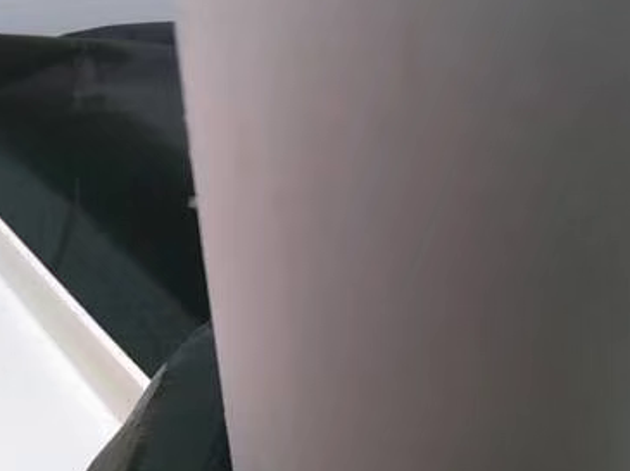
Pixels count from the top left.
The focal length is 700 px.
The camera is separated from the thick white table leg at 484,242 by 0.046 meters.
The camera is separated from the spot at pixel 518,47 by 0.040 meters.
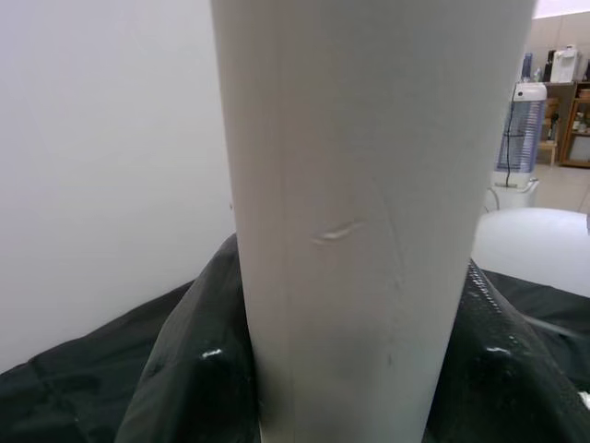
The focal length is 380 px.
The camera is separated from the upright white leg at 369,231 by 0.052 meters.
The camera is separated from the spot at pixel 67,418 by 0.356 meters.
